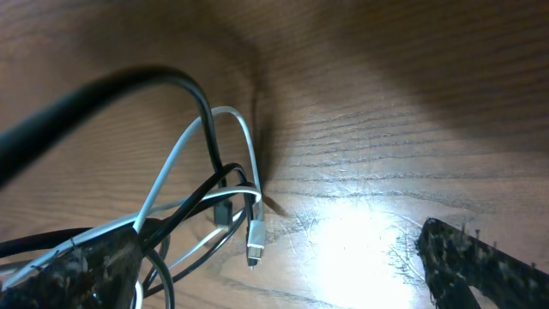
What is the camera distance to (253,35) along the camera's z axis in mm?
171

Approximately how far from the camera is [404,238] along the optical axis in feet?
0.516

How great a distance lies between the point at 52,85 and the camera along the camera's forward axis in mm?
268

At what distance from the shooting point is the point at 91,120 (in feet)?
0.827

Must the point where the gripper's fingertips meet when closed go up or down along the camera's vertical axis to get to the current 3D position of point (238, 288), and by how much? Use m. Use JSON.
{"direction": "down", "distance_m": 0.072}

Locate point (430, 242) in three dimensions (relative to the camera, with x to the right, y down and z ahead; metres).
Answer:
(0.048, 0.027, 0.084)

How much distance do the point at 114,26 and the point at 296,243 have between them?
217 mm

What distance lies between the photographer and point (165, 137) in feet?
0.717

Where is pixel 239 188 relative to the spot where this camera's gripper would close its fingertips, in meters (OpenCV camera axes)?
(-0.020, -0.013, 0.080)

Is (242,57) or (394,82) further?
(242,57)

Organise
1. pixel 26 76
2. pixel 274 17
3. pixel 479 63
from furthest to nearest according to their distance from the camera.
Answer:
pixel 26 76 > pixel 274 17 > pixel 479 63

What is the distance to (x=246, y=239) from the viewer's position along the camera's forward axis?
20.0 centimetres

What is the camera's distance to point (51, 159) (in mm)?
295

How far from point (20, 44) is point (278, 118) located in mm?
290

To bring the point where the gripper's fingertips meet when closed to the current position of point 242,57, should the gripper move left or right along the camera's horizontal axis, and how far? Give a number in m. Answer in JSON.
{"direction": "left", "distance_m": 0.019}

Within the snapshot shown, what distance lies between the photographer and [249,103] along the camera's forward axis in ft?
0.596

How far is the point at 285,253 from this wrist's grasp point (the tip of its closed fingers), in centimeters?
10.5

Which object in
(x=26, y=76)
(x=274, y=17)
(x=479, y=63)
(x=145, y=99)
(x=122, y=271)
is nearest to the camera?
(x=122, y=271)

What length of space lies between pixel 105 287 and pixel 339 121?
131mm

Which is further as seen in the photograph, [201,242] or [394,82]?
[201,242]

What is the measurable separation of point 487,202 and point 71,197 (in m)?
0.357

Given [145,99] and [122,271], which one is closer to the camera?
[122,271]

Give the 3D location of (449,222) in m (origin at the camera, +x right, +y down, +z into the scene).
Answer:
(0.093, 0.036, 0.145)

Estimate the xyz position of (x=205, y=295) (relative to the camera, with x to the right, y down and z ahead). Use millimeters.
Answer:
(-57, 121, 236)

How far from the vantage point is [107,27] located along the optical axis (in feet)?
0.730

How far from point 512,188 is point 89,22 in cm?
31.1

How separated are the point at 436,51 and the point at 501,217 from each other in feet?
0.287
